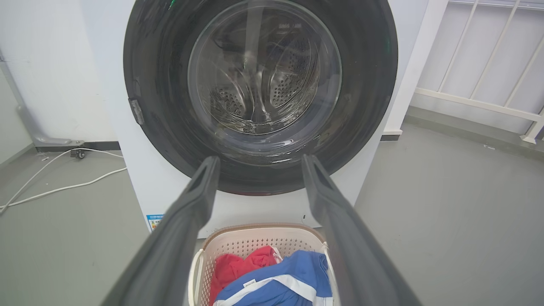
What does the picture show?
A gripper faces a front-loading washing machine, with a basket of red and blue fabric items below it on a grey floor.
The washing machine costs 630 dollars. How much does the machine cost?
630 dollars
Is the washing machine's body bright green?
No, the washing machine's body is white.
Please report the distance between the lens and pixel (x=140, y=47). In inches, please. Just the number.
12.7
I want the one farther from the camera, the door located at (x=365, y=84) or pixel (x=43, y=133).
pixel (x=43, y=133)
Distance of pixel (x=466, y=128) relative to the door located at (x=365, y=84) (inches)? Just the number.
61.8
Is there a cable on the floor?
Yes, a white cable lies on the floor at the left.
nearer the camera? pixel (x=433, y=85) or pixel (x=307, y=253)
pixel (x=307, y=253)
